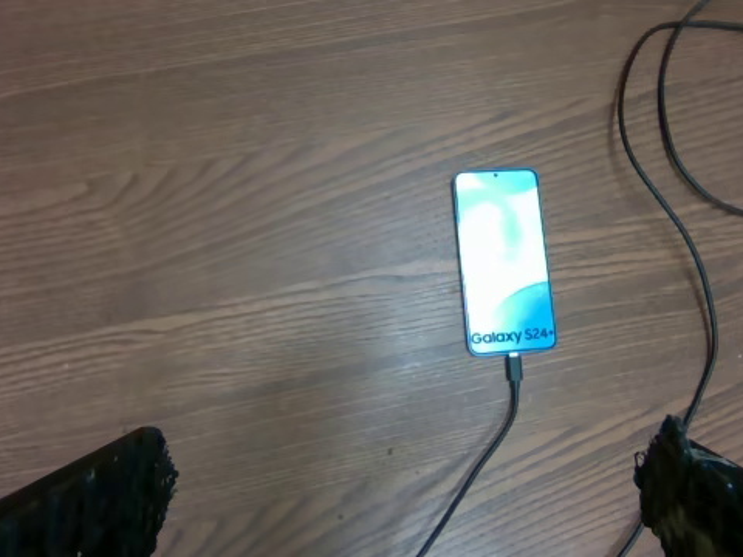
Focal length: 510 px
I'm aiming for the phone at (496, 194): left or right from here? Reply in plain English. Hmm, right.
What's the remaining forward stroke to the phone? Reply in plain English. The phone: 352 mm.
